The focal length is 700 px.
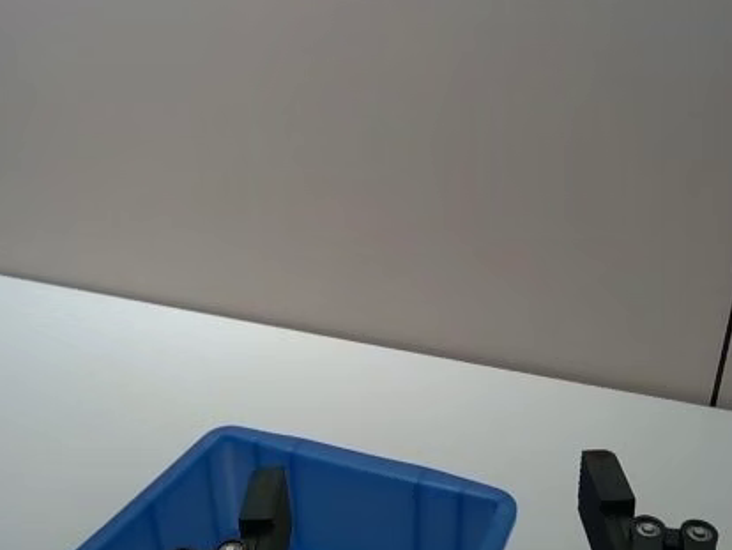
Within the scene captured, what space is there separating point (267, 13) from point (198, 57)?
8.3 cm

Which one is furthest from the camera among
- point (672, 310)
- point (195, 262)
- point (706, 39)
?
point (195, 262)

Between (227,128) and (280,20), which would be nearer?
(280,20)

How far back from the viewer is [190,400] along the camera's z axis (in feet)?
1.868

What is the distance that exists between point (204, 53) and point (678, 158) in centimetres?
41.0

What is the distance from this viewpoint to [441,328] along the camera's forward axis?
2.055ft

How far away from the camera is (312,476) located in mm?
381

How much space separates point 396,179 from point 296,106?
10.9 centimetres

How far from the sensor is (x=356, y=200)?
619mm

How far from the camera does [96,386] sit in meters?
0.594

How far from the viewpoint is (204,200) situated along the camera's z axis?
0.691 meters

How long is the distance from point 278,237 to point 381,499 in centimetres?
35.1

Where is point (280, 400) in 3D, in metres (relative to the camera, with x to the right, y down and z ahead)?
(-0.069, 0.102, 0.566)

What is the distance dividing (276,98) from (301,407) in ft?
0.880

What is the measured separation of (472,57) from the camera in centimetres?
53.3

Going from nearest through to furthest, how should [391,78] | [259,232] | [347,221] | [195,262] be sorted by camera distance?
[391,78], [347,221], [259,232], [195,262]

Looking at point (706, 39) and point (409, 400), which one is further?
point (409, 400)

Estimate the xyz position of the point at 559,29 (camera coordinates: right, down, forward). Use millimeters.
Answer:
(140, -178, 500)

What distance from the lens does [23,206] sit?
802mm

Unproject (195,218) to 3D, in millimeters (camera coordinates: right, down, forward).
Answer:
(-167, -55, 703)

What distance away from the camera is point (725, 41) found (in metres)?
0.455

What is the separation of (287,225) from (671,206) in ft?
1.105
